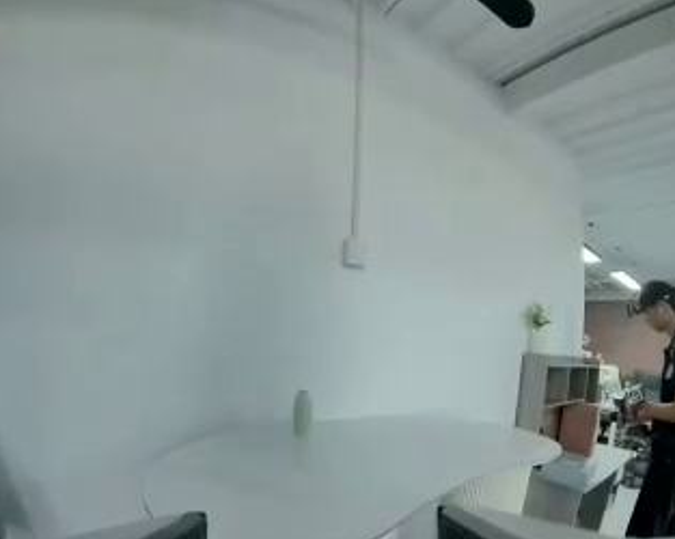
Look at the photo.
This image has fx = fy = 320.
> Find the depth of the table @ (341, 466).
It's roughly 61.1 cm from the lens.
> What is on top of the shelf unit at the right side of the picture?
There is a plant in a pale pot on top of the shelf unit.
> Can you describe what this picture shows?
It shows a room with a curved white table against a plain white wall, a small shelf unit with a plant on top, and a person in a dark cap standing at the right edge.
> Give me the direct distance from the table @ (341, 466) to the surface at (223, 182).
Around 85.0 cm.
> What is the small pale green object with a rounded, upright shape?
It looks like a vase
